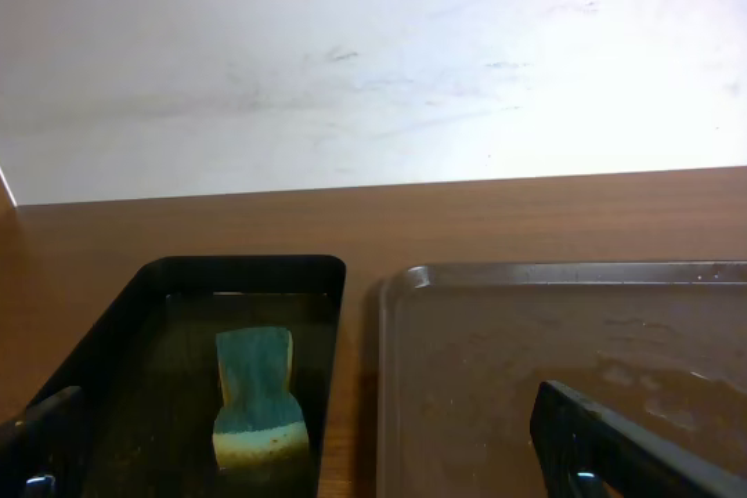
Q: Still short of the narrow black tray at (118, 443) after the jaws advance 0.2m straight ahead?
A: no
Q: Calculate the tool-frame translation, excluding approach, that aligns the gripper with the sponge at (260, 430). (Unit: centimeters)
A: left: 3.1cm, down: 13.3cm
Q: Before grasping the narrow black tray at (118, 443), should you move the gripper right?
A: no
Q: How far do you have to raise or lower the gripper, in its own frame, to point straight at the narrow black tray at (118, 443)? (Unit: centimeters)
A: down: 16.9cm
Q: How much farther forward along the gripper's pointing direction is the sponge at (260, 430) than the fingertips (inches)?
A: 4.4in
